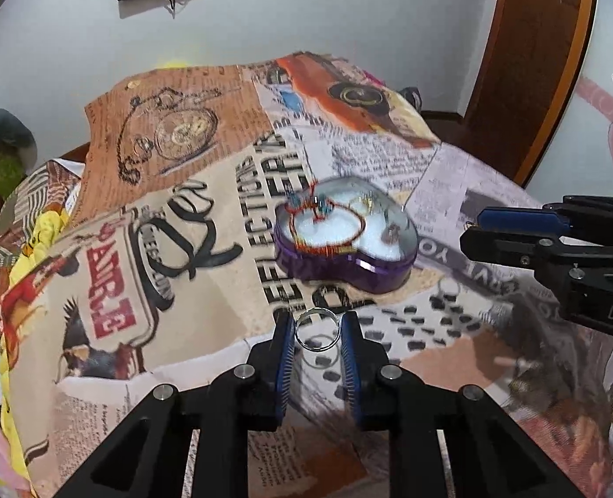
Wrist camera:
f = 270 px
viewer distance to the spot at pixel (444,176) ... 11.2 inches
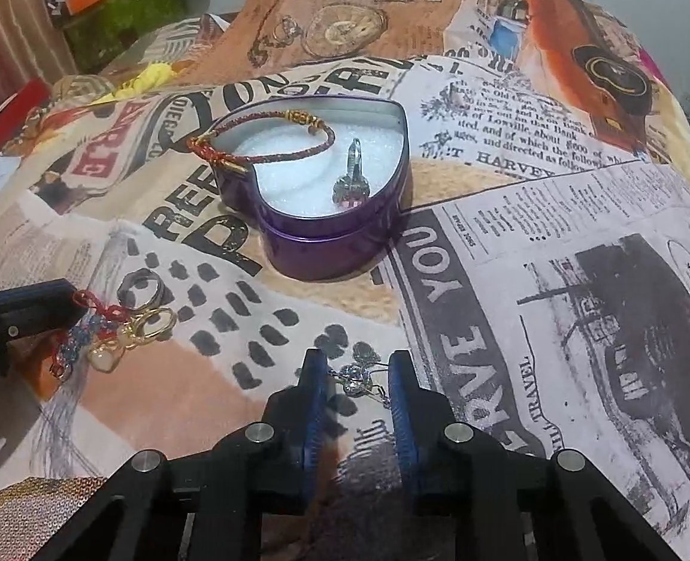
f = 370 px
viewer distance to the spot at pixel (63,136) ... 10.6 inches
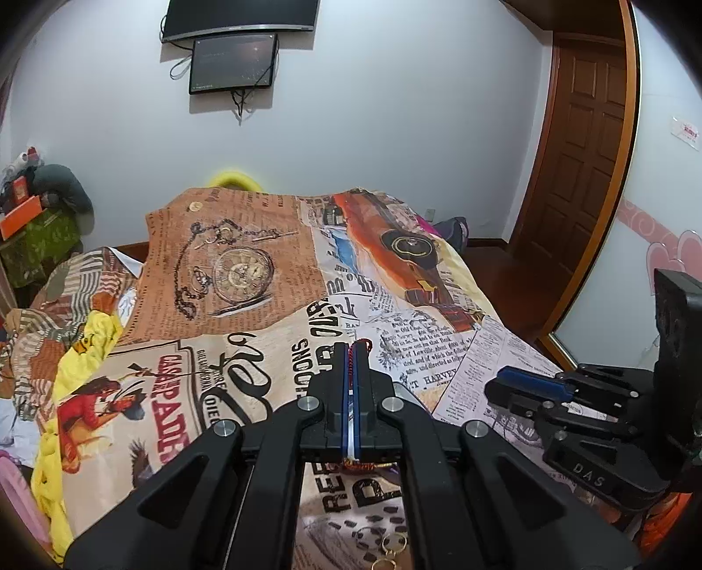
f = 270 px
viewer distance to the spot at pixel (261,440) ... 2.5 inches
